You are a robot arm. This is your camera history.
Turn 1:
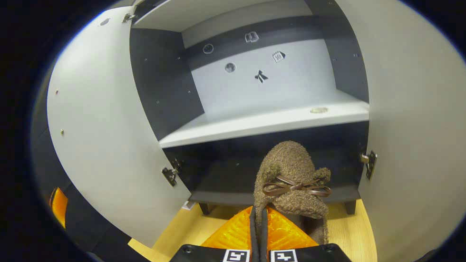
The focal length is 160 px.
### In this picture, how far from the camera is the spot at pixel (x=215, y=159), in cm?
The camera is 58.0 cm from the spot at pixel (x=215, y=159).

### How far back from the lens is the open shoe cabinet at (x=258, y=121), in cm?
It's roughly 29.9 cm from the lens.

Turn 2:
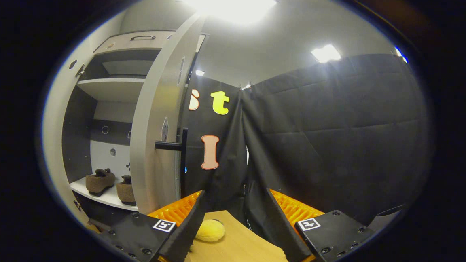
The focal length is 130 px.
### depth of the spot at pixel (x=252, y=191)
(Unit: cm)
Depth: 102.2 cm.

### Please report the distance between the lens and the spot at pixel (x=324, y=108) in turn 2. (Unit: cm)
63.2 cm, roughly.

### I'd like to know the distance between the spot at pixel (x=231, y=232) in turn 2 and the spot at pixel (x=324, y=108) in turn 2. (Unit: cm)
Around 106.0 cm, point to point.

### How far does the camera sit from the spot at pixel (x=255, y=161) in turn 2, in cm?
Somewhere near 106.3 cm.

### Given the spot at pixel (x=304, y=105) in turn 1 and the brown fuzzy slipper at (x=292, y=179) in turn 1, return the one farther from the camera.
The spot at pixel (x=304, y=105) in turn 1, by depth.

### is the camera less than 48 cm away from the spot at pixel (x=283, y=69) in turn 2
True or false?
False

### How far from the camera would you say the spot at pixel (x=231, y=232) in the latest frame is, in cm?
It's about 57.4 cm away.

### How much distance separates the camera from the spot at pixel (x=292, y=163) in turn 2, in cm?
Somewhere near 76.1 cm.

